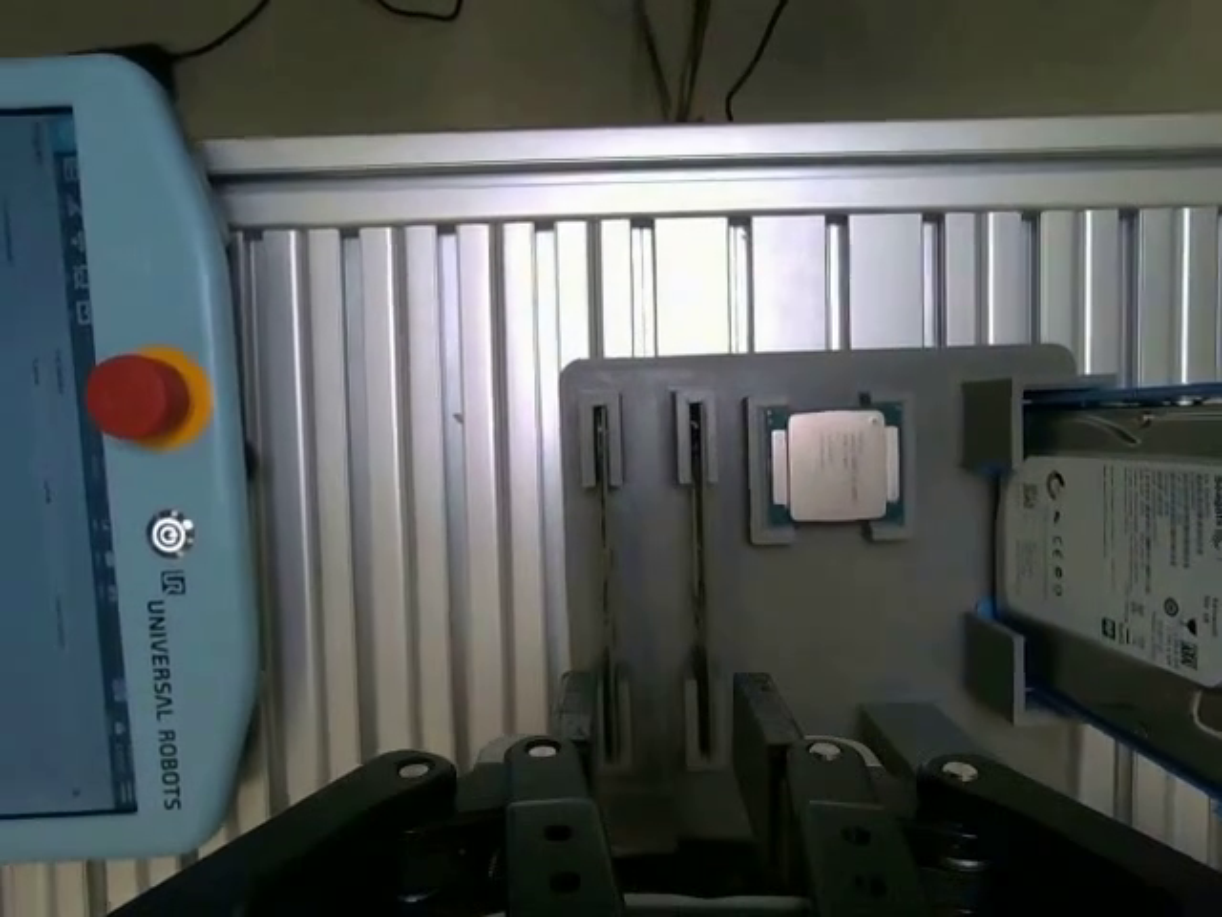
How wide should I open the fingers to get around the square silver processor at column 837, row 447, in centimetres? 3.8
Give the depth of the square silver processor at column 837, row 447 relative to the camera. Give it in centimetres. 28.8
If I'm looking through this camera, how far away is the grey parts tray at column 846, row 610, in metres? 0.304
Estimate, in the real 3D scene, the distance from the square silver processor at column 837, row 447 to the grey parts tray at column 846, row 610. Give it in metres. 0.068
